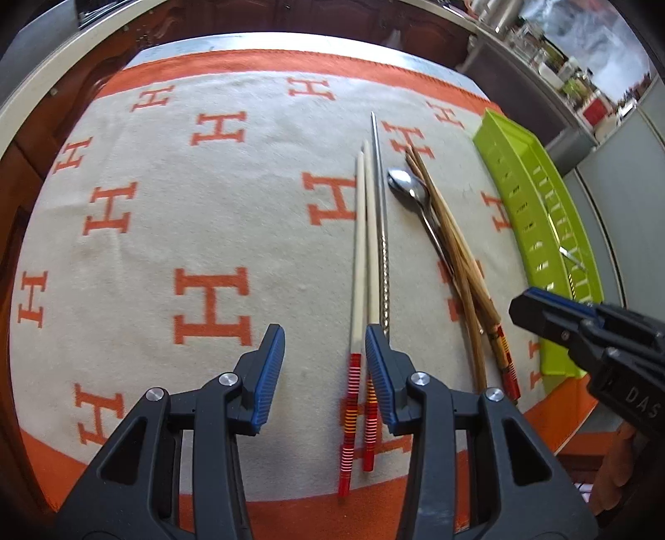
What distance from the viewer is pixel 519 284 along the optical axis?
184 millimetres

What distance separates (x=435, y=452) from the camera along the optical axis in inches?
1.82

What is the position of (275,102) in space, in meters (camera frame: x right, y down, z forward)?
(-0.047, -0.149, 0.204)

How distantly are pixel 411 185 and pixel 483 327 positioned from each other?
0.121 metres

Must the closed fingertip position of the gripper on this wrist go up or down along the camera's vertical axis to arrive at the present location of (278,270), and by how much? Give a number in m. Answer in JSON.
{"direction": "up", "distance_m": 0.029}

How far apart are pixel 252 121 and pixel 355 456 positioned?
25.5 cm

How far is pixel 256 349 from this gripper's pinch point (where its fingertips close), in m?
0.039

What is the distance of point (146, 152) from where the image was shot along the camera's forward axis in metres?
0.159

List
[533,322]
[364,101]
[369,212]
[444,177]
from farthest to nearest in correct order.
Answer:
[364,101] > [444,177] > [369,212] > [533,322]

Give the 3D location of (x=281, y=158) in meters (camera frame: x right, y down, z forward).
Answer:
(-0.033, -0.076, 0.178)

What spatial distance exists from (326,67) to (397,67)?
125 millimetres

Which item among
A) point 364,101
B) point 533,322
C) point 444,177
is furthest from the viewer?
point 364,101

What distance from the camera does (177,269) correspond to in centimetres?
13.4

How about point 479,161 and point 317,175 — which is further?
point 479,161

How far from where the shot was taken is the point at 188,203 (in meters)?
0.150

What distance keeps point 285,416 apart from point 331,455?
36mm

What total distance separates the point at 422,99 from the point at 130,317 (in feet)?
1.213

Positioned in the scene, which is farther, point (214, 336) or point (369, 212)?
point (369, 212)

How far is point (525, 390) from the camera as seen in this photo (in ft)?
0.478

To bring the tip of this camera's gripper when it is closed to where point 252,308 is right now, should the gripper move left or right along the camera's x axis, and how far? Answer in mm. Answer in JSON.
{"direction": "left", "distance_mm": 40}

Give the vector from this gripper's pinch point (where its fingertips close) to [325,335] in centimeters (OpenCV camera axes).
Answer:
(0.0, 0.7, 0.8)

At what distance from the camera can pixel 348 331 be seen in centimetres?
14.1

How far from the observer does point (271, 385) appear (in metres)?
0.089

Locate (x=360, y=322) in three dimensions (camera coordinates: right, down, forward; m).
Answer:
(0.020, 0.036, 0.143)

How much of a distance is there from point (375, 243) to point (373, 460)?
137mm

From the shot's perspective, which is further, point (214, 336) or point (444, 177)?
point (444, 177)

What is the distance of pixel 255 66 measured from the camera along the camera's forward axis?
0.228m
